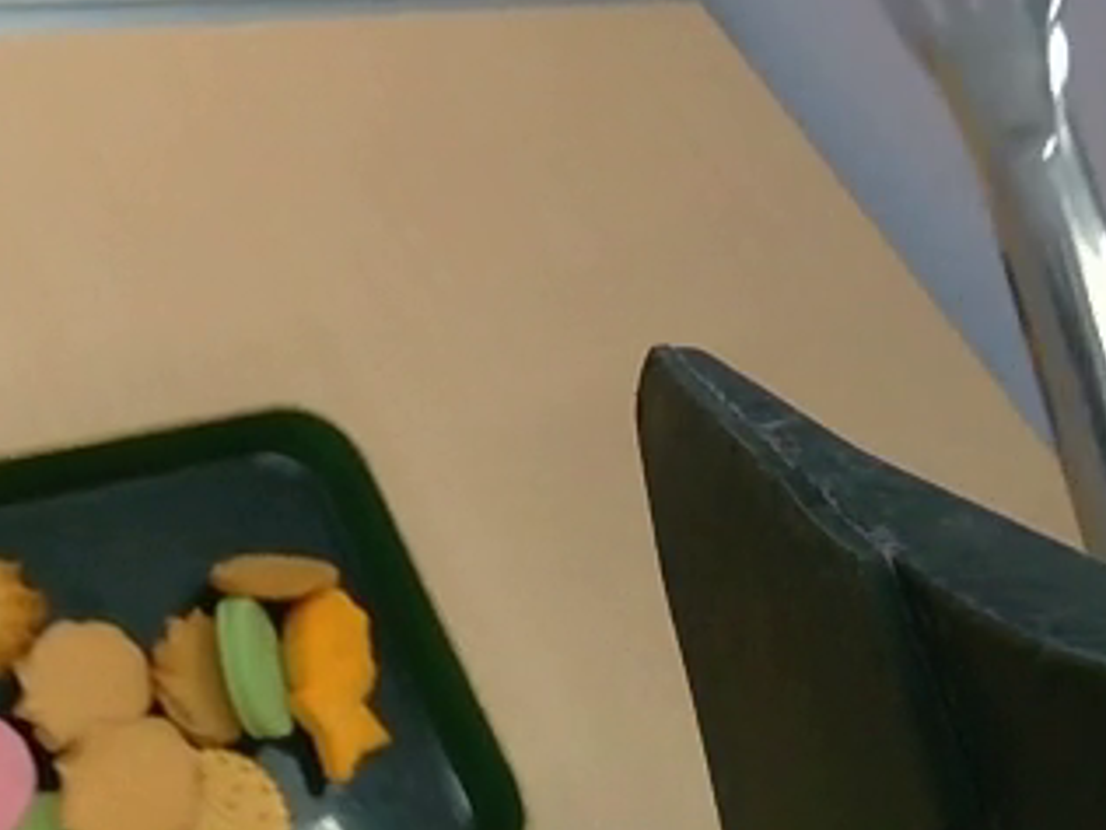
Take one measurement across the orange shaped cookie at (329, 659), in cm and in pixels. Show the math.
Actual size: about 5.8 cm
Edges: (317, 591), (350, 774)
Apparent size = sqrt((350 - 317)^2 + (774 - 591)^2) = 186 px
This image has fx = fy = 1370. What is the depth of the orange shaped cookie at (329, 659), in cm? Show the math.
Distance = focal length * actual size / apparent size = 1370 * 5.8 / 186 = 42.7 cm
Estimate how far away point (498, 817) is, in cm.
44.8
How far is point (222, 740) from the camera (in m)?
0.418
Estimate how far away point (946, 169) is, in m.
0.788
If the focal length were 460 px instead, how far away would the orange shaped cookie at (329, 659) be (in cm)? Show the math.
Distance = focal length * actual size / apparent size = 460 * 5.8 / 186 = 14.3 cm
